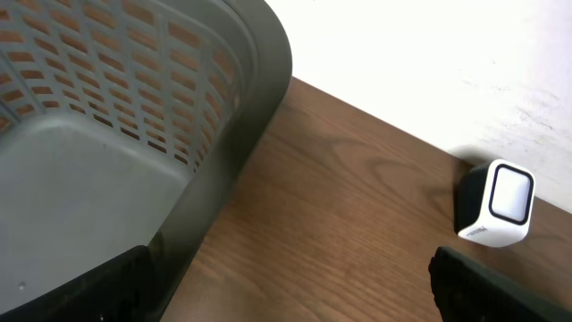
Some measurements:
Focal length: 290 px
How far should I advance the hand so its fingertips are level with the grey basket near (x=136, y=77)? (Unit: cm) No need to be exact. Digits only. 19
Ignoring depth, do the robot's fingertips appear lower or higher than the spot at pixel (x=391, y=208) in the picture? lower
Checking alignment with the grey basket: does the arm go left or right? left
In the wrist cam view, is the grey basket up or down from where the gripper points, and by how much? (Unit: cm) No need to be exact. up: 3
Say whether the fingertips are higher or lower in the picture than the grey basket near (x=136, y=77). lower
